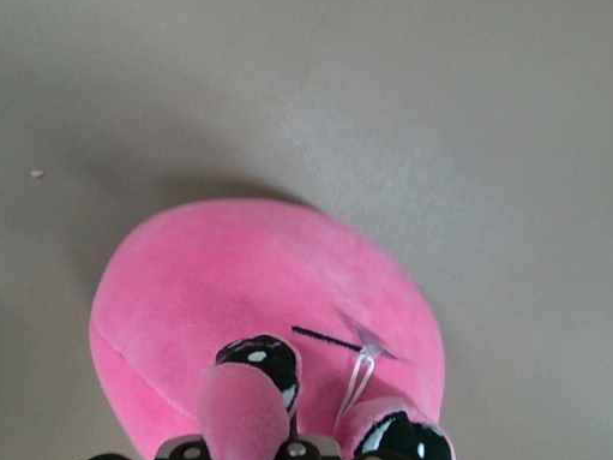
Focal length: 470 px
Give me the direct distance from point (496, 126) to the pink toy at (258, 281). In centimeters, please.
18.1
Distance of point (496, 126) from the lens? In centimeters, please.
30.0
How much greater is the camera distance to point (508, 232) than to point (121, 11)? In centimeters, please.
4.2
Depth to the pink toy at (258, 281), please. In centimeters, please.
24.4
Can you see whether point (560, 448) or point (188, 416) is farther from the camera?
point (560, 448)
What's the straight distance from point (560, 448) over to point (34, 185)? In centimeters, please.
41.0
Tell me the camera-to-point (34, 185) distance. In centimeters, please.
28.2
